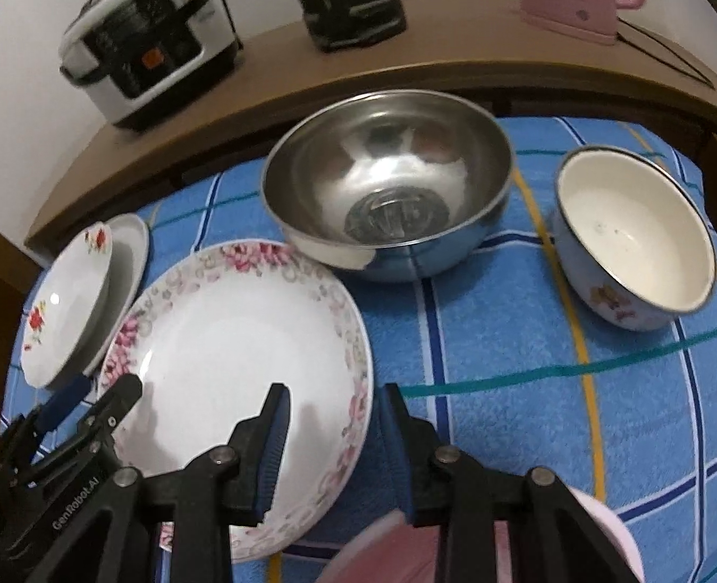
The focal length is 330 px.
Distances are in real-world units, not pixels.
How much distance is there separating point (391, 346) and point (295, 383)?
0.170ft

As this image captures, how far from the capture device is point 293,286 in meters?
0.175

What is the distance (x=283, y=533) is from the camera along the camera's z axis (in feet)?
0.335

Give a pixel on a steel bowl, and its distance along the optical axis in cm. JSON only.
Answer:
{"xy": [388, 182], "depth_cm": 18.7}

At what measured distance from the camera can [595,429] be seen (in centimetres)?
11.4

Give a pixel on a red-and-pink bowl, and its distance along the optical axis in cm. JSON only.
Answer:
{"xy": [393, 581], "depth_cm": 9.3}

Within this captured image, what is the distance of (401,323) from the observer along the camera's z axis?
0.545 feet

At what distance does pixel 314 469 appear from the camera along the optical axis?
130 millimetres

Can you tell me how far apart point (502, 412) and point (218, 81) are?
0.457m

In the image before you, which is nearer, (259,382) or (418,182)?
(259,382)

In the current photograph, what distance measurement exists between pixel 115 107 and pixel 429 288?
1.350 feet

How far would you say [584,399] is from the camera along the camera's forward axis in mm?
123

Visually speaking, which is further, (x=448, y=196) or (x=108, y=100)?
(x=108, y=100)

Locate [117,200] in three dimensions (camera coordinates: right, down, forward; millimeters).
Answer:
(-299, -121, 316)

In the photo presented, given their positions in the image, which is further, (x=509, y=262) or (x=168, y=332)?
(x=168, y=332)

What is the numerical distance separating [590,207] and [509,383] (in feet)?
0.400

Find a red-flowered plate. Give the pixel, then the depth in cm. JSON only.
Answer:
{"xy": [66, 299], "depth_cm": 25.2}

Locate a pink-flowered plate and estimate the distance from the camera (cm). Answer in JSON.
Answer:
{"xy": [244, 352], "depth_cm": 17.1}

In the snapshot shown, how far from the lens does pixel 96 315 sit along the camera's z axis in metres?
0.194

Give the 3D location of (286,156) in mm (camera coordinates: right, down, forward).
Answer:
(-40, -79, 173)

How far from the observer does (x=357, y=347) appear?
0.137 metres

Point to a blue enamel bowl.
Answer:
(632, 251)
